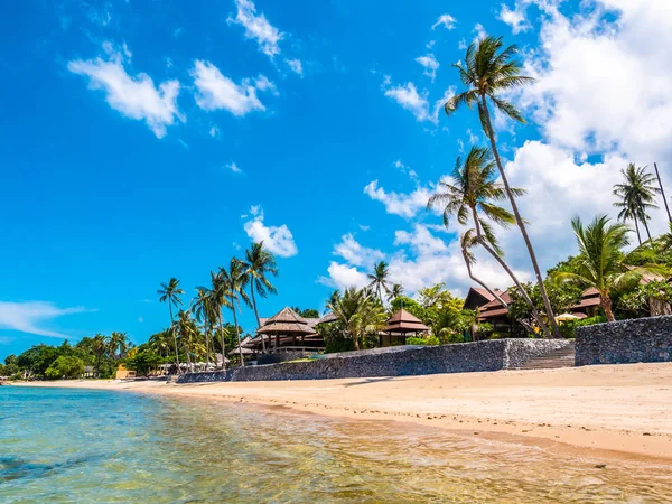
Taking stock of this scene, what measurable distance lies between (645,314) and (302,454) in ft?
79.2

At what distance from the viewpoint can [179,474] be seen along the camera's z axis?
18.4ft

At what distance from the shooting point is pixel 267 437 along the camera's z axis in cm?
828

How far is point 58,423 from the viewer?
1286 centimetres

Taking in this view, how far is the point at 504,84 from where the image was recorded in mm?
20734

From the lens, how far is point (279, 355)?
35.7 m

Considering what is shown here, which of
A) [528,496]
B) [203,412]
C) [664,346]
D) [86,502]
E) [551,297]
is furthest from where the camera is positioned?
[551,297]

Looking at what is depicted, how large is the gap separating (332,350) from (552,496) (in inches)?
1314

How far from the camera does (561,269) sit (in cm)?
3747

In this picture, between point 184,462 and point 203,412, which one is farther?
point 203,412

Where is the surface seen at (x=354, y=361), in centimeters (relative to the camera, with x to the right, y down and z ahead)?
(100, 594, 2358)

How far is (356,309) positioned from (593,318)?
17041mm

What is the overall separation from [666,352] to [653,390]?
14.6 feet

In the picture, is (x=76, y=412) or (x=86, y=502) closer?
(x=86, y=502)

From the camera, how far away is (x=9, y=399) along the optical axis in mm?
31188

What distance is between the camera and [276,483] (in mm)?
4875

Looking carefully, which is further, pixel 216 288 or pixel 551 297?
pixel 216 288

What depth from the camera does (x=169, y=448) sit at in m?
7.68

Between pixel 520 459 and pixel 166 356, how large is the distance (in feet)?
245

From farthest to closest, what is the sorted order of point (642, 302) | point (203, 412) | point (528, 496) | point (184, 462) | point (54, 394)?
point (54, 394), point (642, 302), point (203, 412), point (184, 462), point (528, 496)

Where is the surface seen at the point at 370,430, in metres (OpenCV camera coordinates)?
(0.67, 3.48, 8.46)

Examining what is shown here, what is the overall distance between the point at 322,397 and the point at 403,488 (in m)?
13.0

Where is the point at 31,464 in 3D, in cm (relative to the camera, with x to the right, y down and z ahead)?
(-484, 338, 690)
